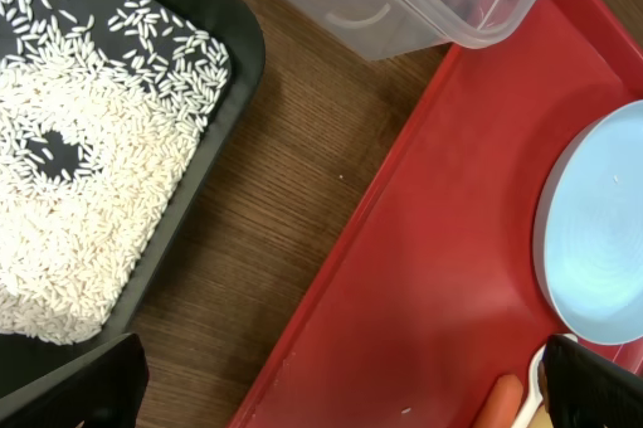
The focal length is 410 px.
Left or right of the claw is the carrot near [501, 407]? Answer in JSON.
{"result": "right"}

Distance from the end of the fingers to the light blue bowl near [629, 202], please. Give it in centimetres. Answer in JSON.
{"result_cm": 32.0}

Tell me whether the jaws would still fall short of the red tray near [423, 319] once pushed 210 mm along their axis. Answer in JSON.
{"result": false}

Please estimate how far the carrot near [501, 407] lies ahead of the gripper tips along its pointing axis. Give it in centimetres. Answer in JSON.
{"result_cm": 12.6}

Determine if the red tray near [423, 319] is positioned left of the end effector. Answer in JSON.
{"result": false}

